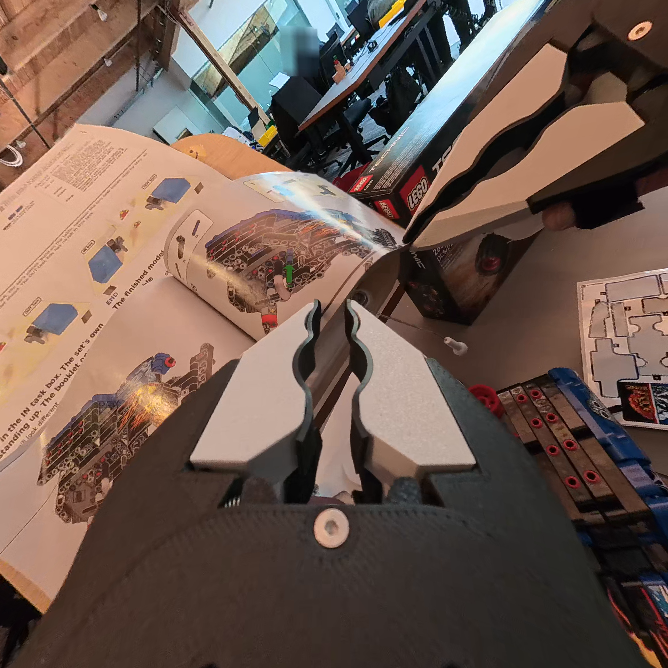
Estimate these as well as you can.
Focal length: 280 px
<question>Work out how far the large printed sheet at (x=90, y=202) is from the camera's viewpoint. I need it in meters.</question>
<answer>0.243m.</answer>
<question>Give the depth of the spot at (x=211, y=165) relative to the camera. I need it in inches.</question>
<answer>9.6in.</answer>
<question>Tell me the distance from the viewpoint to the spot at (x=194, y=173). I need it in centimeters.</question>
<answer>23.6cm.</answer>
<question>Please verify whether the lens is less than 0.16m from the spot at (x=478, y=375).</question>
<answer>No.</answer>
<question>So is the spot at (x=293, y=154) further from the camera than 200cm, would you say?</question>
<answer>Yes.</answer>
